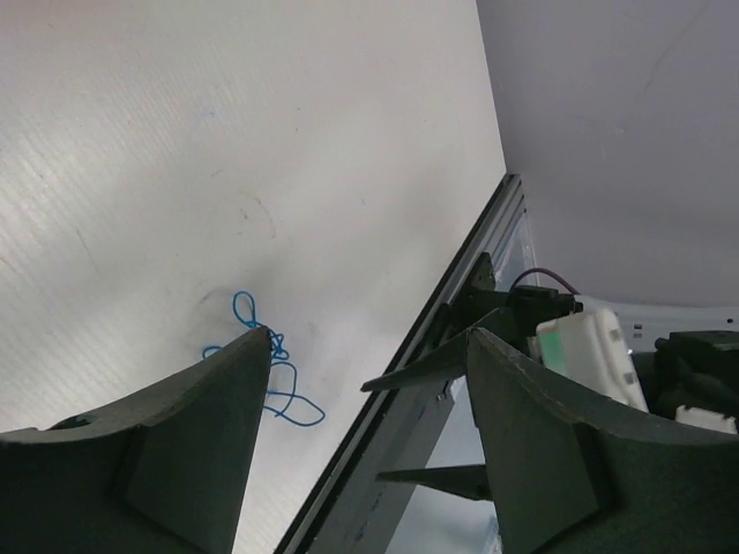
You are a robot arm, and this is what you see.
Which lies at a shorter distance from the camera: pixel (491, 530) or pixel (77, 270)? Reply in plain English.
When pixel (491, 530) and pixel (77, 270) are compared by distance to the camera, the closer is pixel (77, 270).
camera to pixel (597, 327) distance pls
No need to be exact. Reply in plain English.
Pixel (597, 327) is at a depth of 198 mm.
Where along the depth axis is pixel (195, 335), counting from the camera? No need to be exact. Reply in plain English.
Pixel (195, 335) is at a depth of 291 mm.
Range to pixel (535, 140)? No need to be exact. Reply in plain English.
The distance between the lens and pixel (535, 140) is 749 mm.
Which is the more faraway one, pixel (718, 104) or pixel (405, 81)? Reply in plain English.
Checking pixel (718, 104) against pixel (405, 81), the farther from the camera turns out to be pixel (718, 104).
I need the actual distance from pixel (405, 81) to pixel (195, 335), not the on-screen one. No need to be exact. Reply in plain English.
The distance from pixel (405, 81) to pixel (195, 335) is 345 mm.
